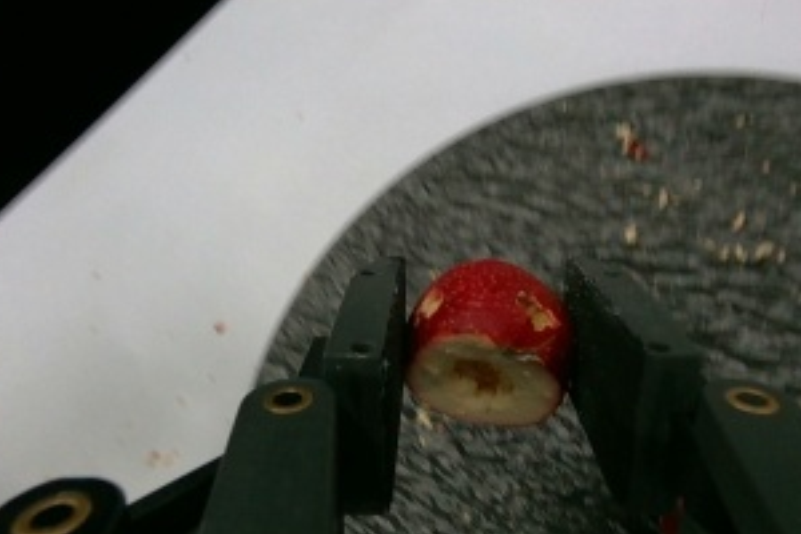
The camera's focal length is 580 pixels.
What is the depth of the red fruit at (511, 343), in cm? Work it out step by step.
True size ≈ 2.4 cm
Endpoints: (415, 335), (567, 348)
Size in pixels = sqrt((567 - 415)^2 + (348 - 335)^2) = 153 px
Depth = focal length * true size / size in pixels = 580 * 2.4 / 153 = 9.1 cm
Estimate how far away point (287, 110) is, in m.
0.310
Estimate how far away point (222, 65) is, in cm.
37.5
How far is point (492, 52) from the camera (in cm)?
26.1
